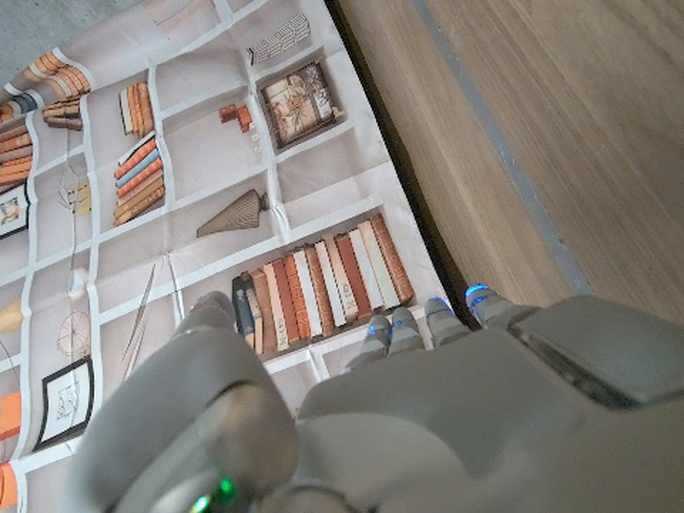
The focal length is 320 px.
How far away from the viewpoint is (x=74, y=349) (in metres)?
0.48

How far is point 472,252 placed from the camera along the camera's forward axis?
1.227ft

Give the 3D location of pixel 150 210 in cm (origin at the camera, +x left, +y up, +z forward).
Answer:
(35.6, 7.8, 56.2)

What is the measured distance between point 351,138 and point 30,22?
0.85 m

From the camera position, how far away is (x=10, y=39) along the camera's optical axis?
0.74m

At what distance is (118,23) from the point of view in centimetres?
67.1

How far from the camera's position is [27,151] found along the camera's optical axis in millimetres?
644

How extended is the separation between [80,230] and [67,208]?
2.47 inches

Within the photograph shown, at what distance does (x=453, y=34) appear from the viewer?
0.886 feet

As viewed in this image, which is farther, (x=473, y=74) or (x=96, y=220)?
(x=96, y=220)

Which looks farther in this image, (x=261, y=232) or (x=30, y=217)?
(x=30, y=217)

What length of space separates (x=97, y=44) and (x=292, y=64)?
468 mm

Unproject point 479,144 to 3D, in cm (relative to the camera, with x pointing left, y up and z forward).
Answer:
(-11.5, 8.7, 28.3)

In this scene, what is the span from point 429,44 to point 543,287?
22.8 centimetres

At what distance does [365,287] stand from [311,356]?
0.12 meters

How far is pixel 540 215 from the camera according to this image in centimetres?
23.2

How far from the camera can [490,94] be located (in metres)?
0.25

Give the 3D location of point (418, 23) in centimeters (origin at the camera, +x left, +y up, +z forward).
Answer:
(-7.3, 21.0, 32.9)

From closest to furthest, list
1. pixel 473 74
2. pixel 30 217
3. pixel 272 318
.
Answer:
pixel 473 74, pixel 272 318, pixel 30 217

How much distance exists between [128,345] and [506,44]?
572mm

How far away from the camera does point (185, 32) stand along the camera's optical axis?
0.70 m

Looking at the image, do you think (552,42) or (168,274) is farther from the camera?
(168,274)

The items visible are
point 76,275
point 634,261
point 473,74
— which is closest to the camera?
point 634,261
